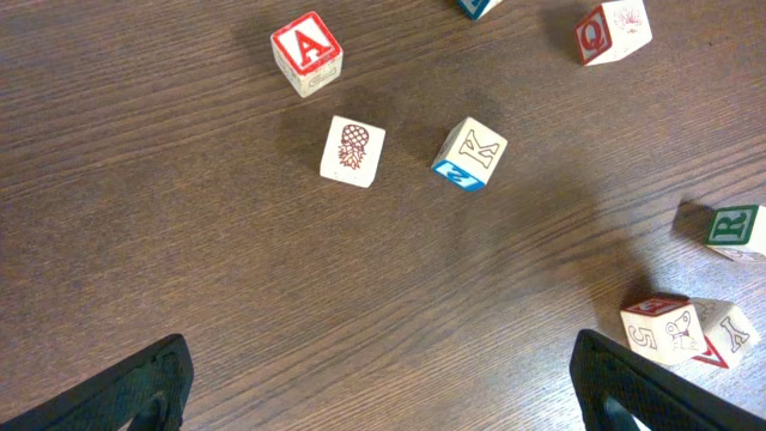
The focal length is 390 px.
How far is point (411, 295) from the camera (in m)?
0.246
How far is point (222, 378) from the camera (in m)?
0.224
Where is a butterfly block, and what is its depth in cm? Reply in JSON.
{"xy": [467, 161], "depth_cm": 22.9}
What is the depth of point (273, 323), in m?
0.232
